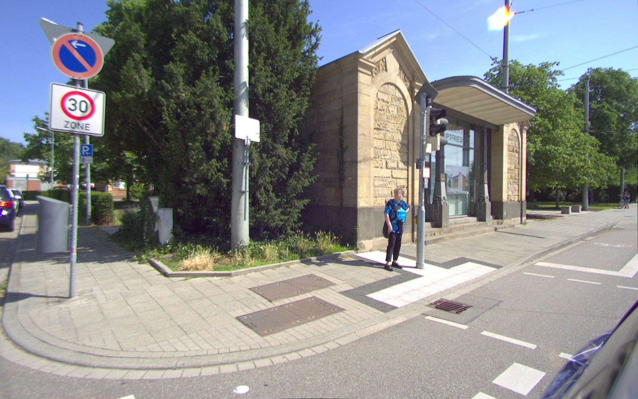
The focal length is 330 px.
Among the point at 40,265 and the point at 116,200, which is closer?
the point at 40,265

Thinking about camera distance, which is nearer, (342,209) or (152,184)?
(342,209)

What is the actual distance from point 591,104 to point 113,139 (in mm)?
40179

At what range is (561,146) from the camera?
16658mm

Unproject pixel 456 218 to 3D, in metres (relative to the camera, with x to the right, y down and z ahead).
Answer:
(4.93, 0.75, 11.47)

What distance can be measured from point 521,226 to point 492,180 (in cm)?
210

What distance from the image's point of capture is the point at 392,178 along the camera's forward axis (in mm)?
8616

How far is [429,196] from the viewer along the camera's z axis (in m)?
10.2

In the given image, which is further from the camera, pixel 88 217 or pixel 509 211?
pixel 509 211

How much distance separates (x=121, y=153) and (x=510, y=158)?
14.5m

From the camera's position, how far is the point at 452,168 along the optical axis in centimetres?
1180

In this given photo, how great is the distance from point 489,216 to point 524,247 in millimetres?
3900

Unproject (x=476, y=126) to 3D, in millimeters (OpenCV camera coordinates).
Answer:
(6081, -2512, 12417)

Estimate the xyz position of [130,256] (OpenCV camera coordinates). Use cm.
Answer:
(-336, 107, 600)

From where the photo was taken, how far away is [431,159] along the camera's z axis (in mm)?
10153

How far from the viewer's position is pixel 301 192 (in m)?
8.36

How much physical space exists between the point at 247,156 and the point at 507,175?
12154mm

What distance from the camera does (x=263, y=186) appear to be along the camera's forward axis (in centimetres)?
721

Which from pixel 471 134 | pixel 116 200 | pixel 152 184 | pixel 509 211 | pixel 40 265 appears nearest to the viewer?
pixel 40 265

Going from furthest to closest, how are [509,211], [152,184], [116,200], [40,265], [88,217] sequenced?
[509,211]
[88,217]
[152,184]
[116,200]
[40,265]

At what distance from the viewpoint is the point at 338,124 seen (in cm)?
732

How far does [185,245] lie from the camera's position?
6.45m

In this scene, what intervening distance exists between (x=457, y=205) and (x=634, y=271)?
6369 mm
